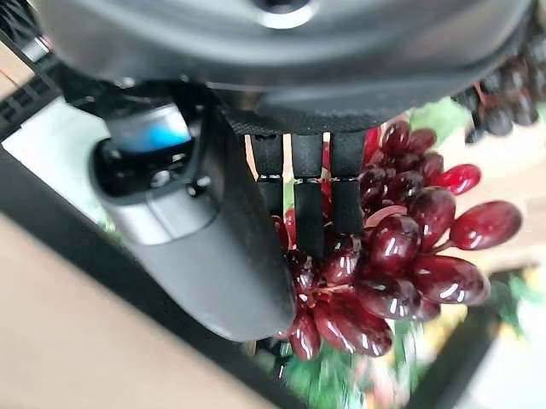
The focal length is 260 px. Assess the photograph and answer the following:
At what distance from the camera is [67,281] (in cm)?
10.3

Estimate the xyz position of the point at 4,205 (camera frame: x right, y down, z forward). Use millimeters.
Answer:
(-101, -2, 96)

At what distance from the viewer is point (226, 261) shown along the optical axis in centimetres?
6.4

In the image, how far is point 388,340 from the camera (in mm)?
119

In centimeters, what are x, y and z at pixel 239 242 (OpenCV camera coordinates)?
(-0.8, 0.8, 6.4)

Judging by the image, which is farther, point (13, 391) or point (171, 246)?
point (13, 391)

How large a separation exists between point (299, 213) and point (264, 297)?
61 mm

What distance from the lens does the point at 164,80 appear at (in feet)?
0.16

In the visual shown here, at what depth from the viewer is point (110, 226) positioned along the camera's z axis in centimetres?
12.1

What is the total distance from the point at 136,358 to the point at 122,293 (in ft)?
0.09

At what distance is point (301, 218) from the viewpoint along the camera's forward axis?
13.3 cm

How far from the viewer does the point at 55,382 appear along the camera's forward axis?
0.09 metres

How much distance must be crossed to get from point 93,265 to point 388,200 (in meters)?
0.15

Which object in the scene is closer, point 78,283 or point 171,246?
point 171,246

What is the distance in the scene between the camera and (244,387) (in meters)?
0.14

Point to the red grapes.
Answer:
(393,263)

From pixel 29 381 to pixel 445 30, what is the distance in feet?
0.49

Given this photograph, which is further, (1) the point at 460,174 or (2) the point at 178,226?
(1) the point at 460,174
